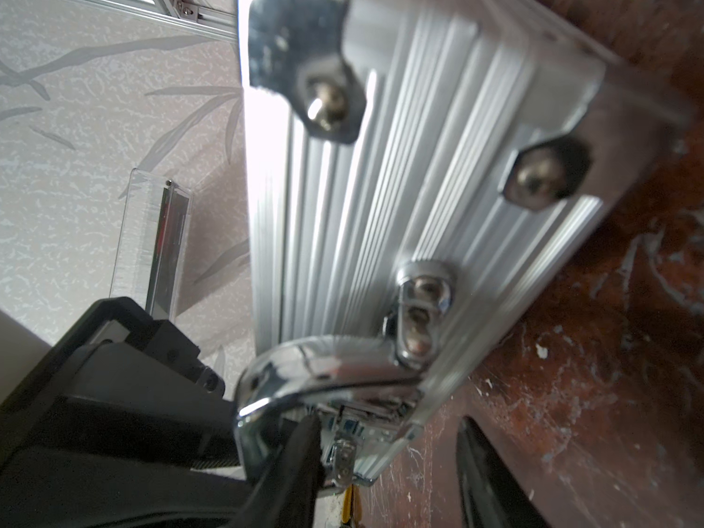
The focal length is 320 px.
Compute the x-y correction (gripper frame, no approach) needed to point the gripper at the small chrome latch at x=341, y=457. 1.5 centimeters to the left, 2.2 centimeters down
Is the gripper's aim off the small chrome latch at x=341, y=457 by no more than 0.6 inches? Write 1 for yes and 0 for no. 0
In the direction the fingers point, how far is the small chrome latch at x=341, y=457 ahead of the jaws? 0.5 centimeters
